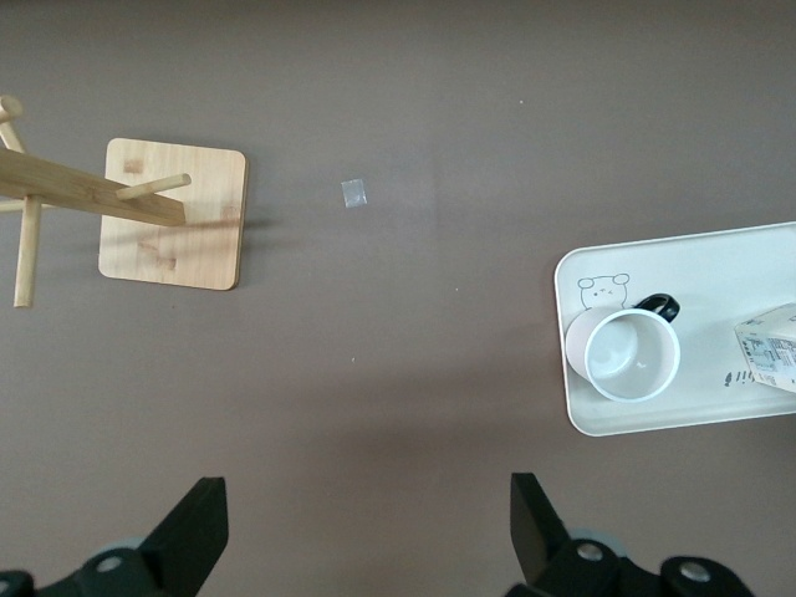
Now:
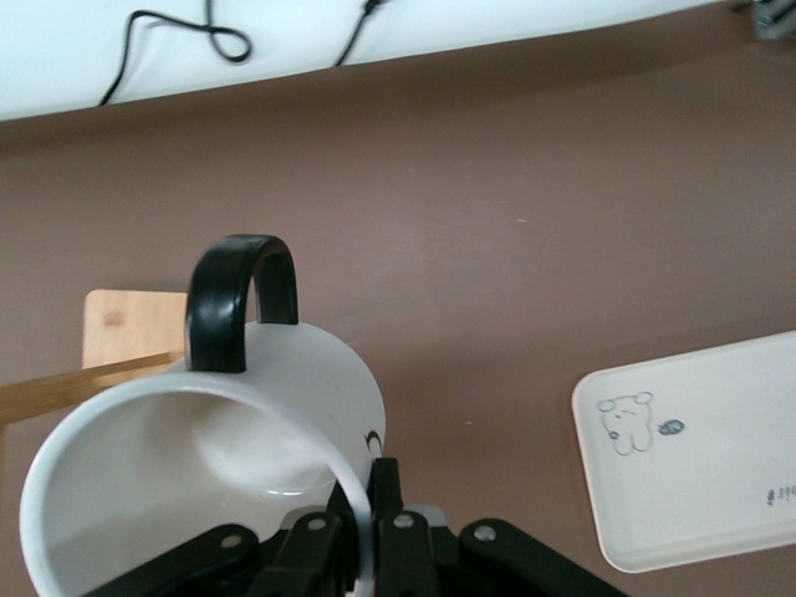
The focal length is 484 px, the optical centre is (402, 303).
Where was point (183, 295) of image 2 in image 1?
[198, 148]
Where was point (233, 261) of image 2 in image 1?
moved
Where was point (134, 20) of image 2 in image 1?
out of view
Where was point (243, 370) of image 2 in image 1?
moved
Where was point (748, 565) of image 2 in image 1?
[699, 436]
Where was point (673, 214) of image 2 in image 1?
[667, 105]
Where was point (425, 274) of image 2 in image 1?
[426, 146]
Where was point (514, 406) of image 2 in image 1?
[499, 276]
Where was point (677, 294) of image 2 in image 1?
[662, 182]
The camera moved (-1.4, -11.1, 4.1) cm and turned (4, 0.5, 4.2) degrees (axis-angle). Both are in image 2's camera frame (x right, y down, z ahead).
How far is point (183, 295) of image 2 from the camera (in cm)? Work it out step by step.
In image 1: (198, 148)
Lens distortion: small
Corrected for the turn = (198, 148) rotated by (-4, -0.5, -4.2) degrees = (187, 199)
Disparity in y = 199 − 295 = -96 px
Pixels from centre = 199 − 303 = -104 px
Depth = (focal length × move down − pixels from centre × move ahead) / disparity = (484 × (-11.1) − (-104) × 4.1) / (-96) = (-5372.4 − (-426.4)) / (-96) = -4946 / (-96) = 51.5 cm
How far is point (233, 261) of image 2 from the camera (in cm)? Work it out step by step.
In image 1: it moved, so can't triangulate
Depth by eye ≈ 12.9 cm
